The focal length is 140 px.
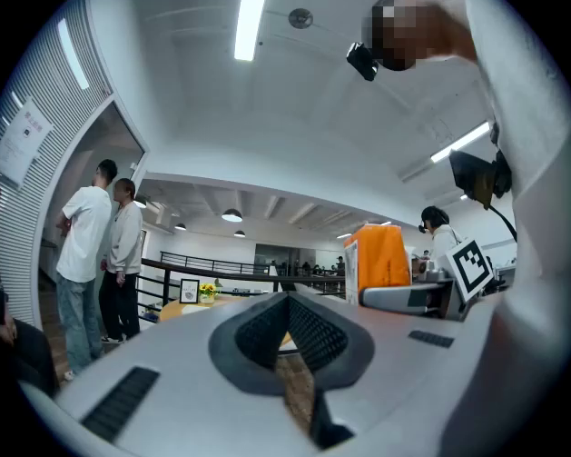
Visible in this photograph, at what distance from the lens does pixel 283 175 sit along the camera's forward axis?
6.160 feet

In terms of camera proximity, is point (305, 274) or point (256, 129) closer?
point (256, 129)

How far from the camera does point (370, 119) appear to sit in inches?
77.81

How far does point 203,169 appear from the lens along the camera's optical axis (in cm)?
159.0

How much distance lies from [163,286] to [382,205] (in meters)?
3.742

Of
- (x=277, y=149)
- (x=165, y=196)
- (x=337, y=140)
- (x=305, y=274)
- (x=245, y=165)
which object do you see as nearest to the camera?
(x=245, y=165)

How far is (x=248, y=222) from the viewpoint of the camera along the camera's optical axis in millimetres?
6540

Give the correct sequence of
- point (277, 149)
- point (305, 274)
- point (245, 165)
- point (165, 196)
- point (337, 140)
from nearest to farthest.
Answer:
point (245, 165), point (277, 149), point (337, 140), point (165, 196), point (305, 274)

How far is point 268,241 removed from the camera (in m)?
6.609

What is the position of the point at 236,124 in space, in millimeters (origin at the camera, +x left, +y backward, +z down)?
(833, -1920, -1760)

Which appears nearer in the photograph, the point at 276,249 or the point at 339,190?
the point at 339,190

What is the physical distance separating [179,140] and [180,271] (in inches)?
77.11

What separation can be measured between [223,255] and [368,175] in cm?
620.8

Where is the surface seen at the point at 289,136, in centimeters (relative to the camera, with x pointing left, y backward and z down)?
(-6.4, -213.2, -161.1)

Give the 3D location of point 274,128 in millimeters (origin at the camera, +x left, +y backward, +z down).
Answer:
(193, -2094, -1767)

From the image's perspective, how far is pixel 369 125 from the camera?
6.905 ft

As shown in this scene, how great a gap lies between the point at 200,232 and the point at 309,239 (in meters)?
5.438

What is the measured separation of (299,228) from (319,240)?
128.7 centimetres

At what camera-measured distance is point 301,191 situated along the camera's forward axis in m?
1.890

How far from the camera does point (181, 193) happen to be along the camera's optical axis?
4.501 metres

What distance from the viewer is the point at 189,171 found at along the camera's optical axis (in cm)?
152.5

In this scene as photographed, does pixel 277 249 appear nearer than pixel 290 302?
No

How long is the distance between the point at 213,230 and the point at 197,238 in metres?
0.874
